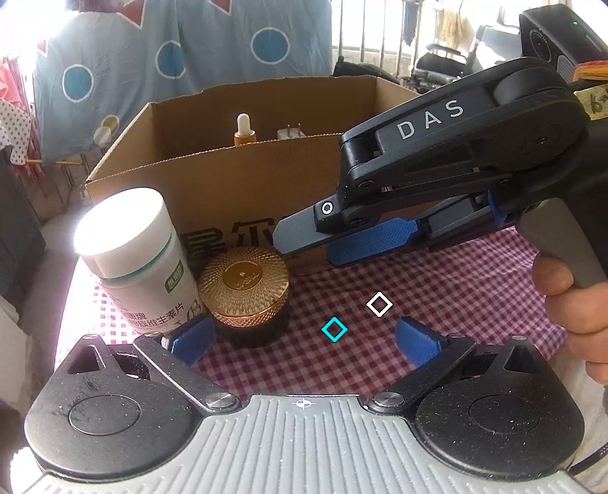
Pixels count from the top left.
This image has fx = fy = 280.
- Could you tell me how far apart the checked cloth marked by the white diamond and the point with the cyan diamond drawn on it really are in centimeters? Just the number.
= 4.0
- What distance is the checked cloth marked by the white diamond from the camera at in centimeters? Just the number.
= 20.0
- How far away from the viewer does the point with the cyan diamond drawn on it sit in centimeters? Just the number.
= 18.6
